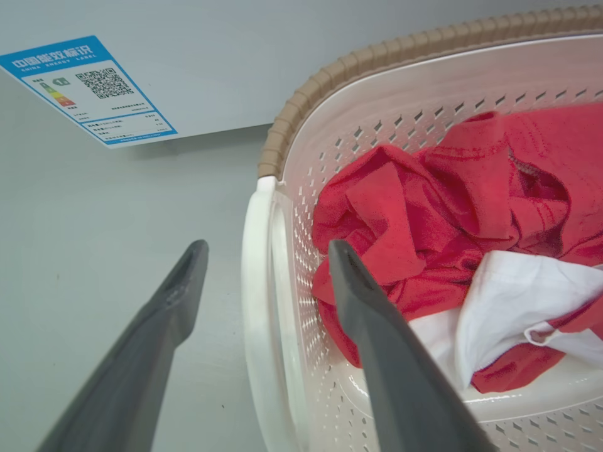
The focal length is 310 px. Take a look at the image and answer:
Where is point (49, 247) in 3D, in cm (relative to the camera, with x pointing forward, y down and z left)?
(29.2, 2.2, 26.6)

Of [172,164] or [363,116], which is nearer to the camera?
[363,116]

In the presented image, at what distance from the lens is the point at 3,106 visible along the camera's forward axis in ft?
1.099

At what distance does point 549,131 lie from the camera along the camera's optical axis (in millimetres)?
191

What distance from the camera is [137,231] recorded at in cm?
29.6

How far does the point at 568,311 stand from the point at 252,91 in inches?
8.83

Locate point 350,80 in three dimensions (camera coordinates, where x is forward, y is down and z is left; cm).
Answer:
(15.7, -7.2, -2.4)

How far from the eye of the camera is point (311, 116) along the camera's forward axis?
0.156 m

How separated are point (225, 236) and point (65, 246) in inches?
6.80

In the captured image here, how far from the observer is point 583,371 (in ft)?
0.717

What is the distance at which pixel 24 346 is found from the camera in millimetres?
266

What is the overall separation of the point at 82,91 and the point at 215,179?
13.7cm

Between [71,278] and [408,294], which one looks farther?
[71,278]

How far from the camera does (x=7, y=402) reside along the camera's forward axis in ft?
0.823

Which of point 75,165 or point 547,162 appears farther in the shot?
point 75,165

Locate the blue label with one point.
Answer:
(83, 88)

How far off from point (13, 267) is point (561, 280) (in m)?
0.454

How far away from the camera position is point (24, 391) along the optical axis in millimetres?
254
